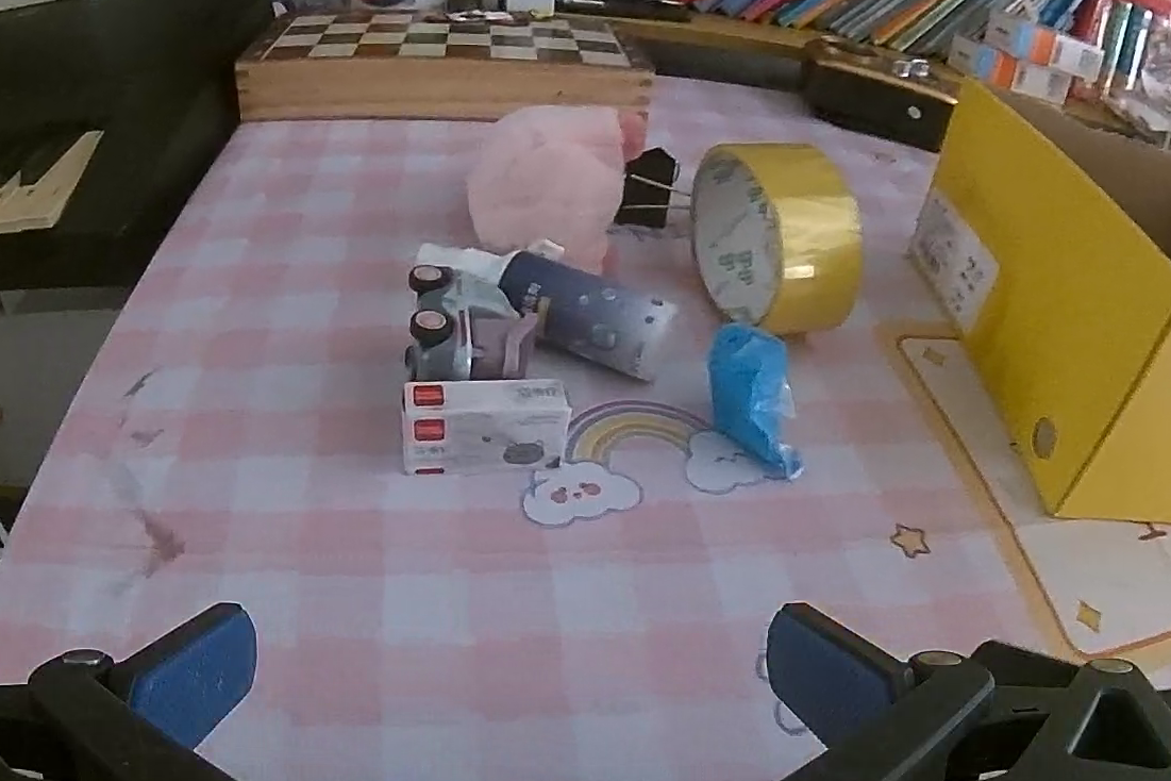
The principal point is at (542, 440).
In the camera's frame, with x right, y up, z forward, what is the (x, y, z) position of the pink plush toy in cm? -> (1.8, 10.2, 33.0)
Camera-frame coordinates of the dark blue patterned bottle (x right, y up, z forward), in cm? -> (3.7, 4.2, 30.6)
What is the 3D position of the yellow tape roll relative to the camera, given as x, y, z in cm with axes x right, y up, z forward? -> (10.7, 7.3, 29.4)
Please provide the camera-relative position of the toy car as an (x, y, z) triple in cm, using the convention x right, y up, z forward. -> (-2.1, 3.5, 27.2)
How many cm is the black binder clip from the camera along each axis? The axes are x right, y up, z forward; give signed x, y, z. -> (7.4, 12.4, 40.4)
